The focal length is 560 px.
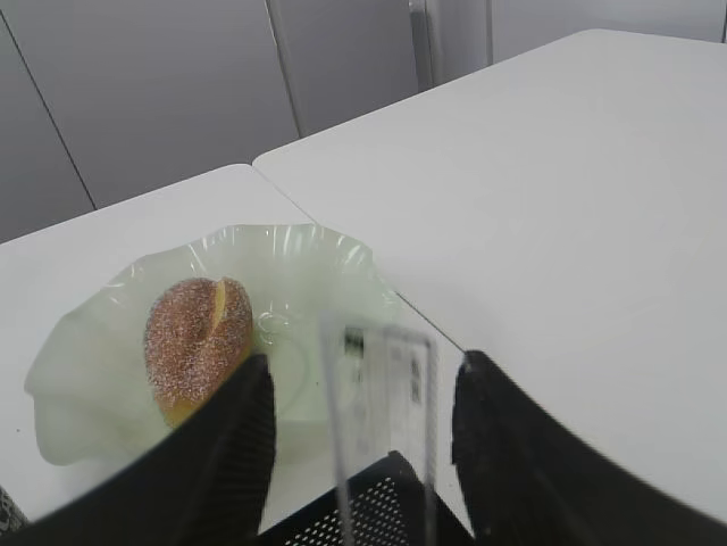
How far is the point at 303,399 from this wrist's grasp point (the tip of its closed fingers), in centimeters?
23.5

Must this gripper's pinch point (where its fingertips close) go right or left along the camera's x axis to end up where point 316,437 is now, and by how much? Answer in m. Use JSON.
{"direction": "left", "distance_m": 0.027}

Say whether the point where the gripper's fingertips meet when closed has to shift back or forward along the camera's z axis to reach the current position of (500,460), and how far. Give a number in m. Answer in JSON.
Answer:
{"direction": "back", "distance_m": 0.039}

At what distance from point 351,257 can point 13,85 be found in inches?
32.23

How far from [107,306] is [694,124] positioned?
0.569m

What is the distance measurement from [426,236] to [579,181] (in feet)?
0.512

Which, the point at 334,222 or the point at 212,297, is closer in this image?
the point at 212,297

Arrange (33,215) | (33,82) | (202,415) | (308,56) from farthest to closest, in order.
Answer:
(308,56) → (33,215) → (33,82) → (202,415)

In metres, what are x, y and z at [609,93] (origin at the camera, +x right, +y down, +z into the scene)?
(0.294, -0.191, 0.679)

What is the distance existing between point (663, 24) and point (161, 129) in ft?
2.814

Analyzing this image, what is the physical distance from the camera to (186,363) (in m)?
0.316

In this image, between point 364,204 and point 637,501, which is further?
point 364,204

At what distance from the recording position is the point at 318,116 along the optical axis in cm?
116.8

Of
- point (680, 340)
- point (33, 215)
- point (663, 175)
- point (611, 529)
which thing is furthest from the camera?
point (33, 215)

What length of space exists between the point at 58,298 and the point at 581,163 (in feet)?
1.644

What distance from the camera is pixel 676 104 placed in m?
0.619

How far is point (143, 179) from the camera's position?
1.067m

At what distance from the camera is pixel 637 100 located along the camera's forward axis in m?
0.647

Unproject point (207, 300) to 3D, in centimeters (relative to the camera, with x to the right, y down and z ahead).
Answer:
(-9.8, 3.0, 34.4)

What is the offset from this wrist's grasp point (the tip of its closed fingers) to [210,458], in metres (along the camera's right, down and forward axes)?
(-0.021, 0.004, -0.042)

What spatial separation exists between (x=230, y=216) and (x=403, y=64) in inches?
31.46

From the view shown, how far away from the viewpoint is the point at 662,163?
517 mm

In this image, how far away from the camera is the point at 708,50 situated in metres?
0.742

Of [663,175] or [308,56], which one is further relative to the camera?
[308,56]

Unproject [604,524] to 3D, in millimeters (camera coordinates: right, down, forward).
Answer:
(26, 30, 62)

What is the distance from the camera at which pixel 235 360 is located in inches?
13.00

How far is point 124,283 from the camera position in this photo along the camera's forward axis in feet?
1.318
